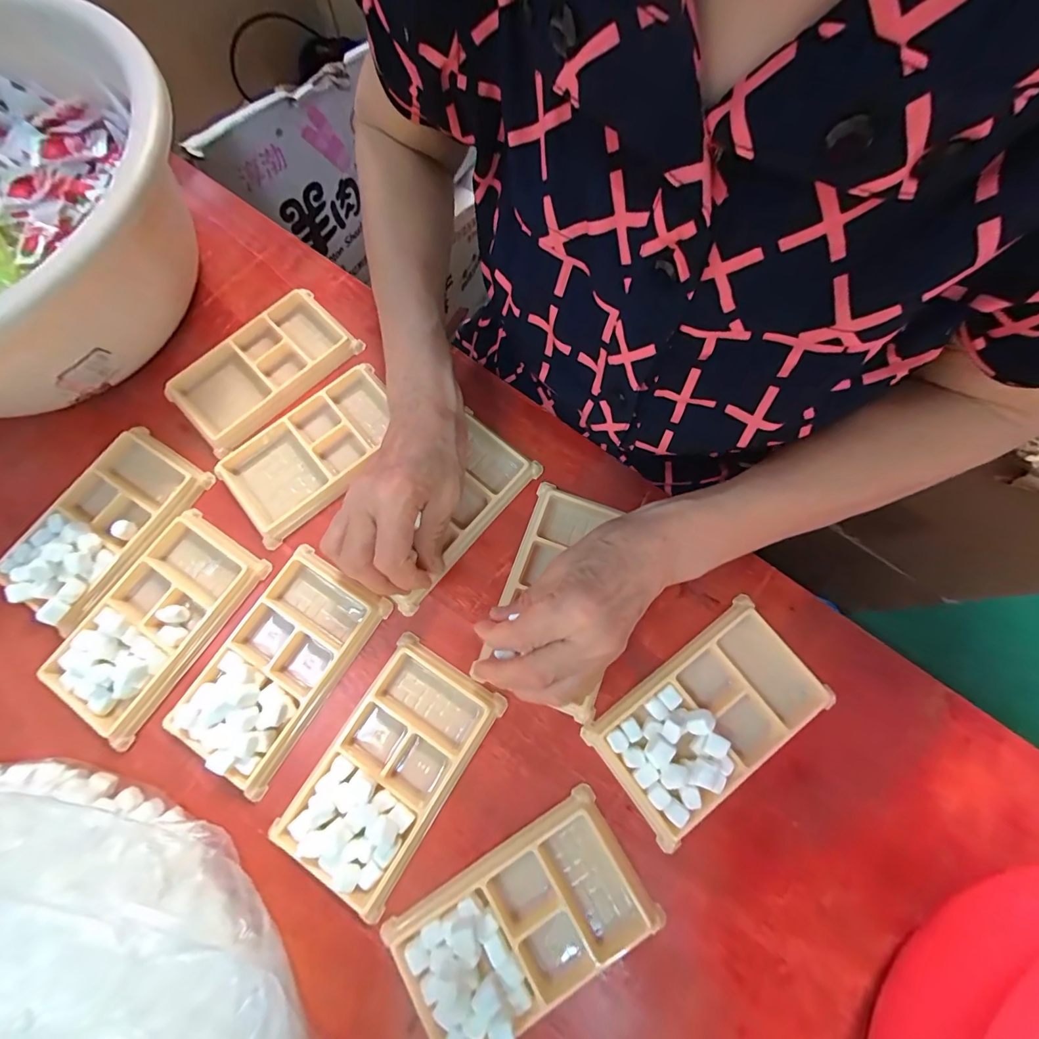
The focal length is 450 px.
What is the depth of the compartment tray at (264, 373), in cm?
35.4
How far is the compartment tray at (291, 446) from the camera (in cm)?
33.8
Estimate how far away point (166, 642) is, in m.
0.291
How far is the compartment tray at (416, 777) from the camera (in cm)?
27.0
